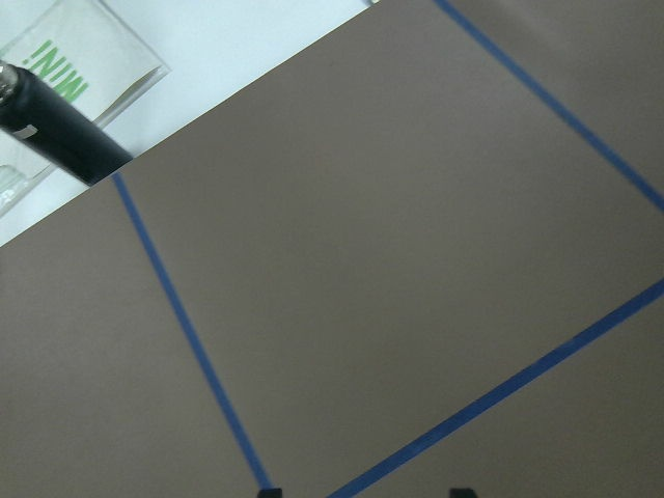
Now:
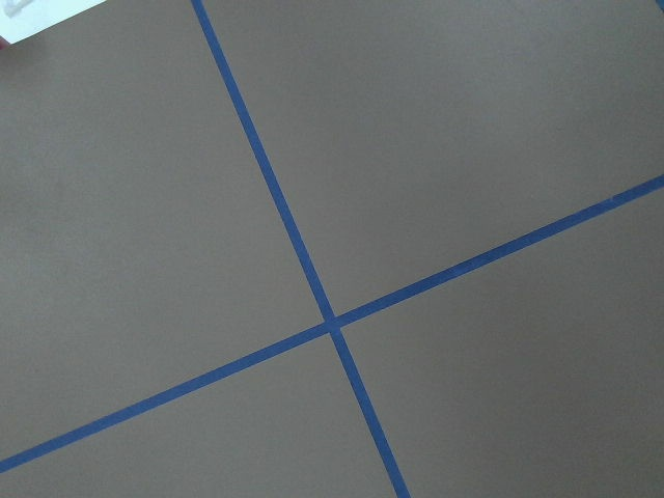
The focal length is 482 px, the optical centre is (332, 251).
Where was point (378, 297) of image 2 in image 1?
[326, 494]
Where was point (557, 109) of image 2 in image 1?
[490, 251]
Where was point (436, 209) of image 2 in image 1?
[377, 380]
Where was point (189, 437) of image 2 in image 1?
out of view
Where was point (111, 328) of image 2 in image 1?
out of view
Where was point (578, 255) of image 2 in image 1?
[543, 416]
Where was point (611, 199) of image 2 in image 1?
[569, 343]
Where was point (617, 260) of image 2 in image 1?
[591, 416]
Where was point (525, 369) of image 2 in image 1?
out of view
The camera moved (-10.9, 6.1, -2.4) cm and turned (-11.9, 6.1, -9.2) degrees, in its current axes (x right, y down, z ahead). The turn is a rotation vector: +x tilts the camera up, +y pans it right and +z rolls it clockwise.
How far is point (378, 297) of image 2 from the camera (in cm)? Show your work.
In image 1: (326, 494)
Lens distortion: small
Corrected for the turn = (326, 494) rotated by (11.9, -6.1, 9.2) degrees = (248, 373)
Disparity in x = 248 - 378 = -130 px
Pixels from centre = 248 - 332 = -84 px
Depth = (focal length * move right - pixels from centre * move ahead) / disparity = (482 * (-10.9) - (-84) * (-2.4)) / (-130) = (-5253.8 - 201.6) / (-130) = -5455.4 / (-130) = 42.0 cm
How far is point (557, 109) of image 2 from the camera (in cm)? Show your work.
In image 1: (490, 251)
Lens distortion: small
Corrected for the turn = (490, 251) rotated by (11.9, -6.1, 9.2) degrees = (443, 172)
Disparity in x = 443 - 557 = -114 px
Pixels from centre = 443 - 332 = 111 px
Depth = (focal length * move right - pixels from centre * move ahead) / disparity = (482 * (-10.9) - 111 * (-2.4)) / (-114) = (-5253.8 - (-266.4)) / (-114) = -4987.4 / (-114) = 43.7 cm
